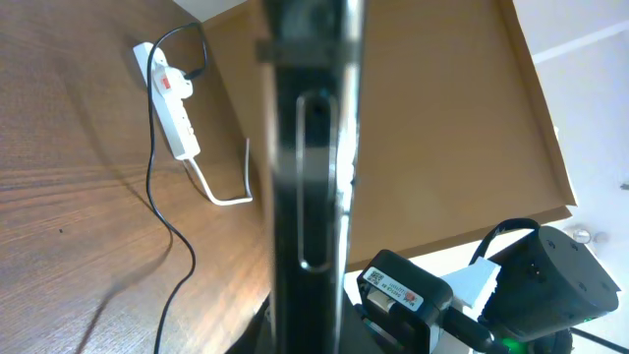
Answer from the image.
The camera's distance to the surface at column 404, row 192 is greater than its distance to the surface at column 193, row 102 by 0.163 m.
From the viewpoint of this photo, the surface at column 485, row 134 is 0.830 m away.
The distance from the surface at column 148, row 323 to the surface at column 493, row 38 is 0.938 m.
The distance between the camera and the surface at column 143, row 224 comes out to 0.425 m.
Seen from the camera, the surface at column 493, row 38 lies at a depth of 0.802 m.
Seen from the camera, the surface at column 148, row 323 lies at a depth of 0.376 m.
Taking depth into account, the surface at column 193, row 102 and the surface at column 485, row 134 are 0.726 m apart.
